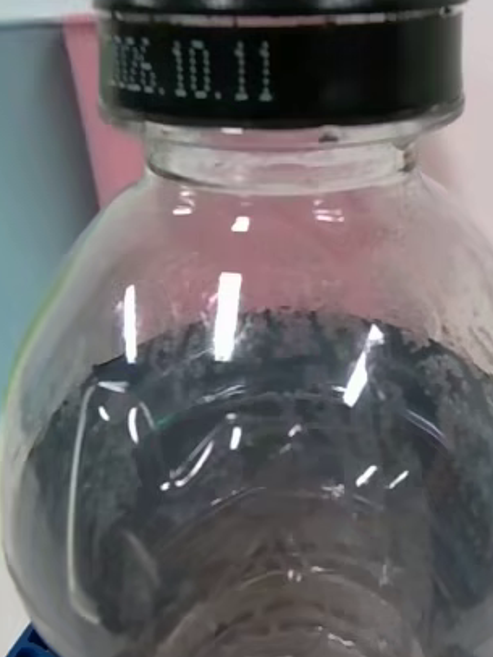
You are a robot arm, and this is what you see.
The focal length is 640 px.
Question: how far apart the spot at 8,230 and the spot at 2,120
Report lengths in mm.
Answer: They're about 56 millimeters apart.

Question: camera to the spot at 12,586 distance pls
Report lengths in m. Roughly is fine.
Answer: It's 0.28 meters away.

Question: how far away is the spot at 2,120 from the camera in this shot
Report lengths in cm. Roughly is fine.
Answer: Somewhere near 32 centimeters.

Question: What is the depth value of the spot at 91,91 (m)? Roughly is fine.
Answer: 0.28 meters.

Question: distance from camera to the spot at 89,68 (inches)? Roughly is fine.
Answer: Somewhere near 11 inches.

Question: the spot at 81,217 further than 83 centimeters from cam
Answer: nope

